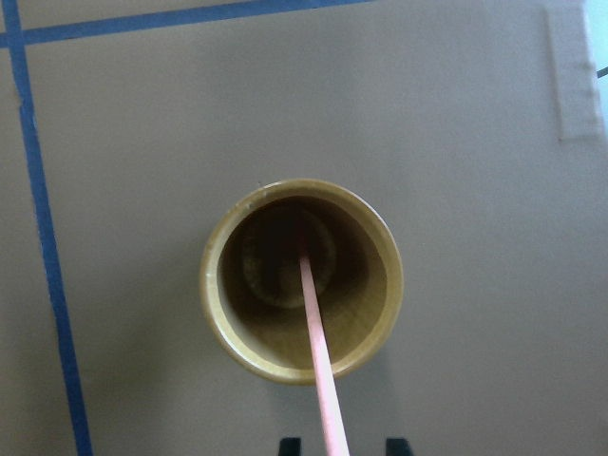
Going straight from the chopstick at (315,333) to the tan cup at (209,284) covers 0.049 m.
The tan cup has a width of 0.081 m.
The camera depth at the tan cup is 0.173 m.
